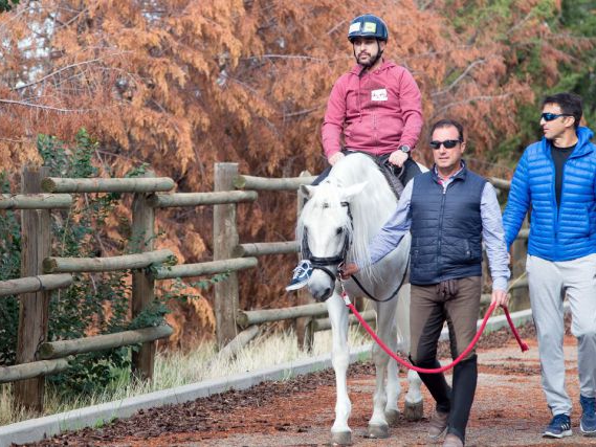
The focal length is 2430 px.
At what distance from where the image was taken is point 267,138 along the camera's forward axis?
2725 cm

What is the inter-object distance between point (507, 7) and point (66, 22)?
1033 centimetres

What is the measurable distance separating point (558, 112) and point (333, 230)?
1.94 m

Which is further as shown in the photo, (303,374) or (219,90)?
(219,90)

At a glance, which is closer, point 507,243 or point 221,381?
point 507,243

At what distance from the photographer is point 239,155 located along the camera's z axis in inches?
1111

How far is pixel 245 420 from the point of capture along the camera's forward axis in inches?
639

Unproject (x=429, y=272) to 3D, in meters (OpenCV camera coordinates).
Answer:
(0.75, 0.28, 13.80)

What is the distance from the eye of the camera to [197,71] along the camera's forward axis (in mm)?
26315

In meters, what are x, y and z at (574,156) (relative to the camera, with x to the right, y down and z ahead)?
(1.67, -0.41, 14.74)

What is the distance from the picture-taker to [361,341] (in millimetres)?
23597

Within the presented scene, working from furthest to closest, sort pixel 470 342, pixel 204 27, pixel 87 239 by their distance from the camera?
pixel 204 27 → pixel 87 239 → pixel 470 342

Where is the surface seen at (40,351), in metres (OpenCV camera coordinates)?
(-1.68, 0.83, 15.85)

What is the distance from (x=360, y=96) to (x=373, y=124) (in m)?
0.28

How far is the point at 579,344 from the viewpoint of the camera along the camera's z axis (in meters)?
14.8

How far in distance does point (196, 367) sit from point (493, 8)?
1529 centimetres

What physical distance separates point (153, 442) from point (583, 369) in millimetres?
2639

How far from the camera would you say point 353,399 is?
18.1 metres

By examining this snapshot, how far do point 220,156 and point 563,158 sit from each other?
12.8 meters

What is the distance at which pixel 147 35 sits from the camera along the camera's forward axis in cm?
2410

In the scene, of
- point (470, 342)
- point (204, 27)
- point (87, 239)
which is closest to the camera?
point (470, 342)

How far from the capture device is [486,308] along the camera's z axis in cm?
2953
